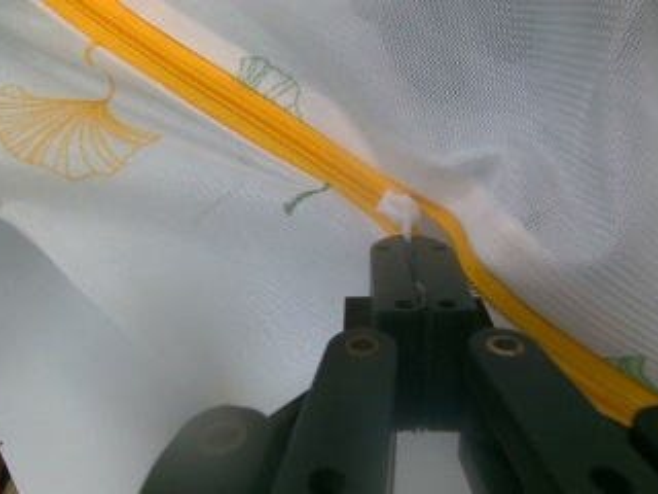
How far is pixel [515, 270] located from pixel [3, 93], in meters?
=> 0.211 m.
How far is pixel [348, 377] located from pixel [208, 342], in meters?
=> 0.112 m.
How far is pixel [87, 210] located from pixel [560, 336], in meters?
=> 0.173 m.
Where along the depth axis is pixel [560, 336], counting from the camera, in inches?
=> 3.6 in.
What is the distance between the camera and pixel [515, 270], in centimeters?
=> 9.9 cm.
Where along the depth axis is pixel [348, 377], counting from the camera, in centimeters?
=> 6.4 cm.
